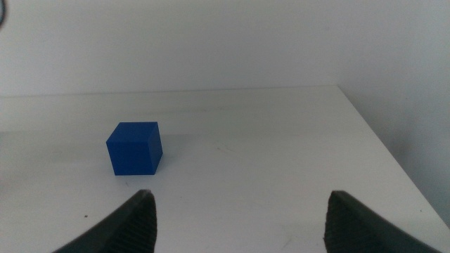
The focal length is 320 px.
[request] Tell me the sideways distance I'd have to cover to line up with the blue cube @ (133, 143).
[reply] Should be 11.8 cm left.
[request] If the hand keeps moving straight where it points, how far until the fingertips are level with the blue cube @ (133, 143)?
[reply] About 25.5 cm, forward only.
